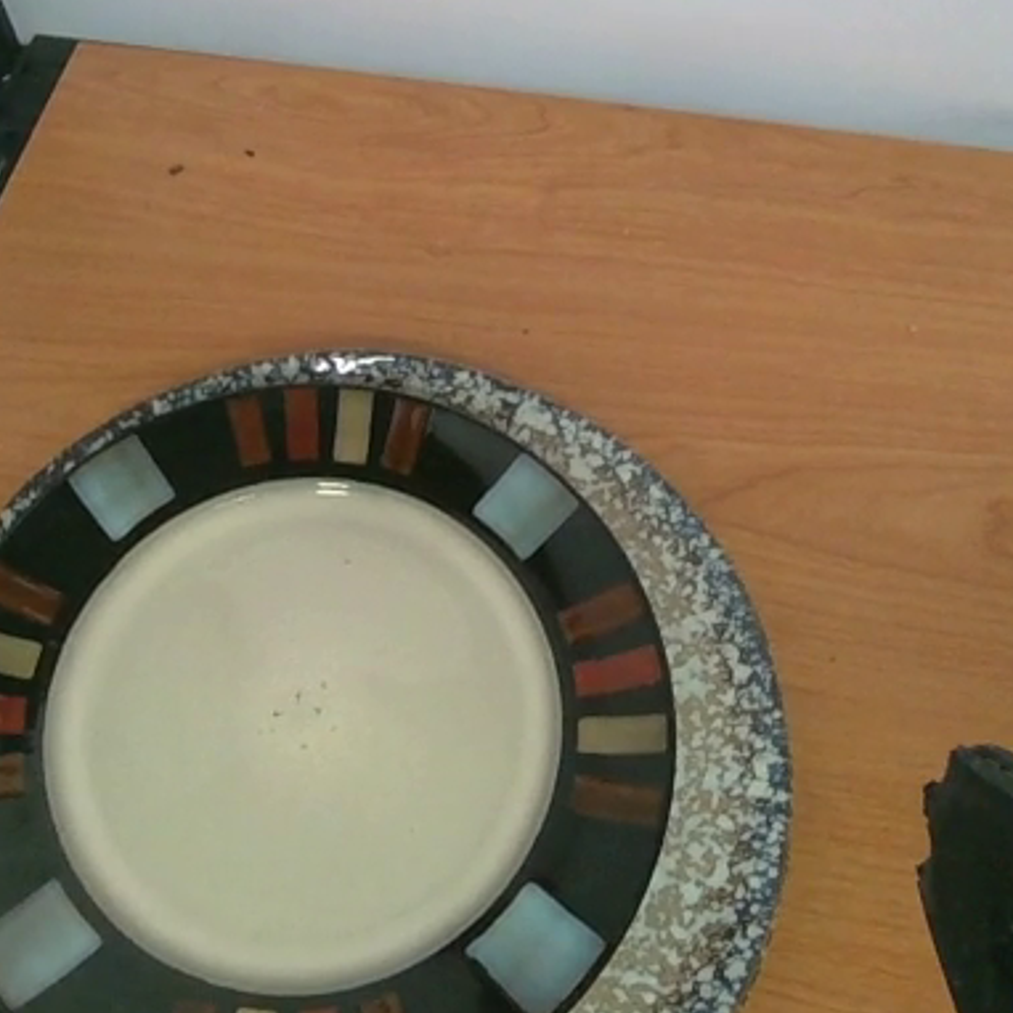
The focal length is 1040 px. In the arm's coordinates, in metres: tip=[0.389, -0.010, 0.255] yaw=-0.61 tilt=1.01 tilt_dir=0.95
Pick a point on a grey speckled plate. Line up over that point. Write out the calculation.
Grey speckled plate: pixel (658, 995)
Where the gripper would land: (417, 1001)
Gap right in the picture ≈ 0.068 m
Gap up in the picture ≈ 0.002 m
Picture right, in the arm's axes = (cos(yaw), sin(yaw)) = (cos(-0.61), sin(-0.61)) = (0.820, -0.573)
Picture up, in the arm's axes = (-sin(yaw), cos(yaw)) = (0.573, 0.820)
Move = gap right × picture right + gap up × picture up = 0.068 × (0.820, -0.573) + 0.002 × (0.573, 0.820) = (0.057, -0.037) m
Target = tip + move = (0.389, -0.010) + (0.057, -0.037) = (0.446, -0.047) m
Length of the move = √(0.057² + (-0.037)²) = 0.068 m
Lined up already (within 0.02 m)? 0.068 ≥ 0.02, so no
